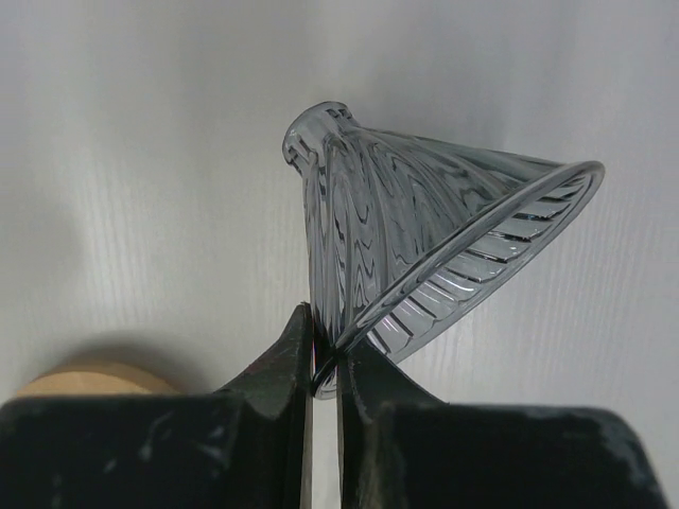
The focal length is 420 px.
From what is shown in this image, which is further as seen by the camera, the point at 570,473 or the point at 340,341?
the point at 340,341

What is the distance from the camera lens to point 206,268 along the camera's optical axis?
0.21m

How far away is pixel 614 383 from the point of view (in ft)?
0.72

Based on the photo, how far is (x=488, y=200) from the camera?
100mm

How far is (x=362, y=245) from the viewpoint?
0.351 feet

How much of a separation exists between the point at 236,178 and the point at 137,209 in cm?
5.3

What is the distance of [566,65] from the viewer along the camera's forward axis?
18.0cm

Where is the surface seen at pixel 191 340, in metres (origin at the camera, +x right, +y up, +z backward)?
(-0.080, -0.045, -0.224)

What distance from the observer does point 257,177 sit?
0.20 m

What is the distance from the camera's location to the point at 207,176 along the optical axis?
200mm

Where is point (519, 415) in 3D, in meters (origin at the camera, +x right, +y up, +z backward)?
(0.014, -0.013, -0.033)

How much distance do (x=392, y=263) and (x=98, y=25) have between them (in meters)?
0.18

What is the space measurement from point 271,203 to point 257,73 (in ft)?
0.19

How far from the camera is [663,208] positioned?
0.20m

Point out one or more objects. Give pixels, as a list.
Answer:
- smoky ribbed glass dripper [424, 239]

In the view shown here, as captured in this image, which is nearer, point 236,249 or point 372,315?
point 372,315

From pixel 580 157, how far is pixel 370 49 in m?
0.11

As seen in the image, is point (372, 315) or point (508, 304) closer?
point (372, 315)
